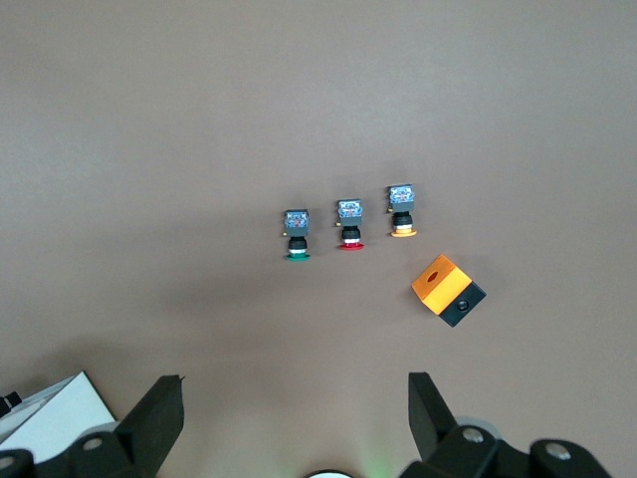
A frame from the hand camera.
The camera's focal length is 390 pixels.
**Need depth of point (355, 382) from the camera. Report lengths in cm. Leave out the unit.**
67.5

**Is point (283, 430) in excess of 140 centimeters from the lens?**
no

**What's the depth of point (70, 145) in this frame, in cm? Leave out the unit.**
58.8

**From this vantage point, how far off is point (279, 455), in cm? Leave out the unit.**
70.9

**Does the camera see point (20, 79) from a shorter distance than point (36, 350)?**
yes

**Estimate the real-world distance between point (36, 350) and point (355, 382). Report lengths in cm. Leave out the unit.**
56.0

